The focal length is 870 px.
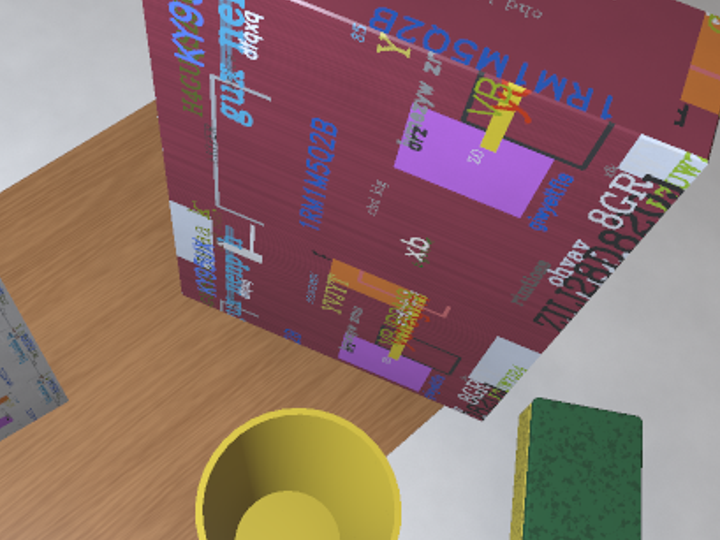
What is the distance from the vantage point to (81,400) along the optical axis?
1.547ft

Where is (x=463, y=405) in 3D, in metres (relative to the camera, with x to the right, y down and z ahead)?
(0.058, 0.076, 0.485)

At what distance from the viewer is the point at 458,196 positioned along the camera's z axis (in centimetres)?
32.2

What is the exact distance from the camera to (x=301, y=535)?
45.1cm

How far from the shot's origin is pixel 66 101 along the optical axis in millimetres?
558

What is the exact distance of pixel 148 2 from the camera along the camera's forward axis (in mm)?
296

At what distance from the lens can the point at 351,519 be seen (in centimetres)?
43.2

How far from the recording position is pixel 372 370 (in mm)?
493

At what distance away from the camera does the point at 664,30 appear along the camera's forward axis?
28.2 cm

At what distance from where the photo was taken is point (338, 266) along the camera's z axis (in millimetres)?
403
